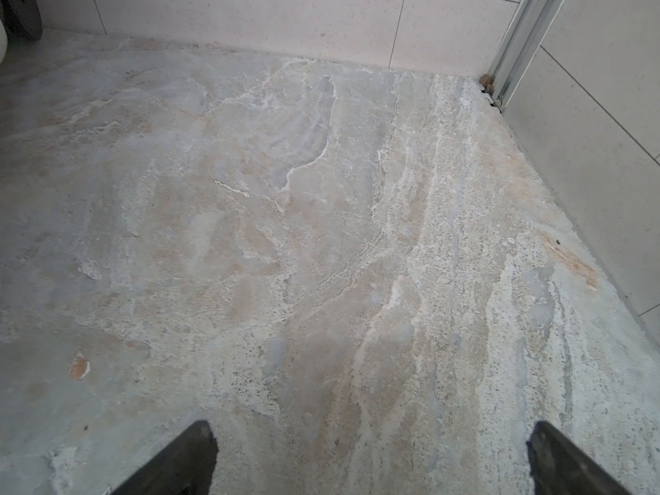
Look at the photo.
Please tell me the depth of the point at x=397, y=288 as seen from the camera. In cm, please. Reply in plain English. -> From the viewpoint of this photo, the point at x=397, y=288 is 20.6 centimetres away.
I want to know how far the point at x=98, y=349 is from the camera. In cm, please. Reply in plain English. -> The point at x=98, y=349 sits 16.8 centimetres from the camera.
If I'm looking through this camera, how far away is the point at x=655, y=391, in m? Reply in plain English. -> The point at x=655, y=391 lies at roughly 0.182 metres from the camera.
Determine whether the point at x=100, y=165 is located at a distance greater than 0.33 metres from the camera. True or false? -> false
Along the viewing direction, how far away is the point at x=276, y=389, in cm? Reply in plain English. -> Looking through the camera, the point at x=276, y=389 is about 16.4 centimetres away.
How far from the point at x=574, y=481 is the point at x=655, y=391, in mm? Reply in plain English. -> A string stretched from the point at x=655, y=391 to the point at x=574, y=481 would measure 199 millimetres.
